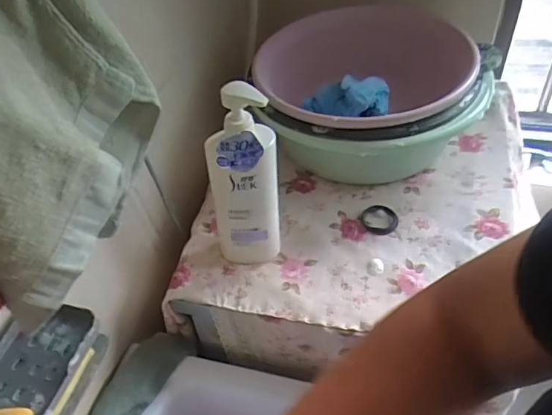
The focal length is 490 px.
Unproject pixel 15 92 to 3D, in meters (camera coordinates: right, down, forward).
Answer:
(-0.185, -0.081, 0.342)

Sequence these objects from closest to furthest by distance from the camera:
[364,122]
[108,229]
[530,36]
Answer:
1. [108,229]
2. [364,122]
3. [530,36]

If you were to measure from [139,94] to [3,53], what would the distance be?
0.387 ft

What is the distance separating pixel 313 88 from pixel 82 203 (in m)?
0.829

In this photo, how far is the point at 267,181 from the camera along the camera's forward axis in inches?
24.39

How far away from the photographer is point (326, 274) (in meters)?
0.696

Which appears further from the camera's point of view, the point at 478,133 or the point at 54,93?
the point at 478,133

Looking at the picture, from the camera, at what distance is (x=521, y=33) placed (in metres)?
1.420

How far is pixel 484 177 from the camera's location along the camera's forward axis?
0.807m

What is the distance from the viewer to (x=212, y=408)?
28.85 inches

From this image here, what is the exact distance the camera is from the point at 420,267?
2.294 feet

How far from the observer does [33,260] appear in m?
0.374

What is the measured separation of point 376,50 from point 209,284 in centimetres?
59.7

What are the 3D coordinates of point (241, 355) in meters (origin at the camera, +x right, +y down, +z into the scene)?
(-0.052, 0.222, 0.730)

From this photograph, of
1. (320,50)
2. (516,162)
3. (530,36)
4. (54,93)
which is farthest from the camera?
(530,36)

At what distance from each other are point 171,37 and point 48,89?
573mm

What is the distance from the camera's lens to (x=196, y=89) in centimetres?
100.7

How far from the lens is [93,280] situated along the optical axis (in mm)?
667

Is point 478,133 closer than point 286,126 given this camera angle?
No

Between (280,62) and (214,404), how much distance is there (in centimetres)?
69.6

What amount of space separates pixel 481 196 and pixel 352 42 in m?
0.384

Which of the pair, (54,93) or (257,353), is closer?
(54,93)

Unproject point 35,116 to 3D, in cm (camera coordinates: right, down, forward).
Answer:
(-17.3, -6.6, 34.8)
